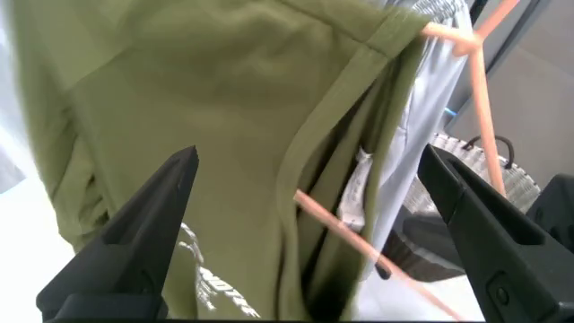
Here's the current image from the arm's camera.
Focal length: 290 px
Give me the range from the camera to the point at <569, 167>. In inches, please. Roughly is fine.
The depth is 49in.
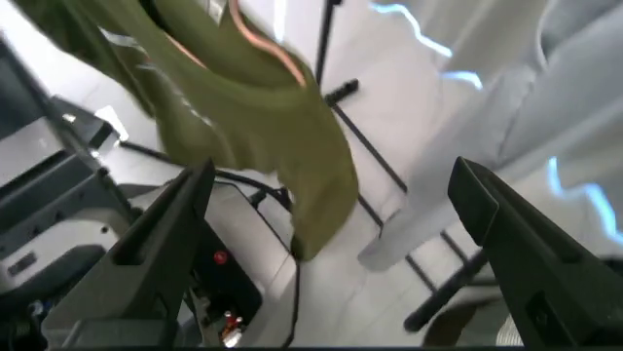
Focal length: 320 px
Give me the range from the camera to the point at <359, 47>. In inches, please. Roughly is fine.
The depth is 49in.
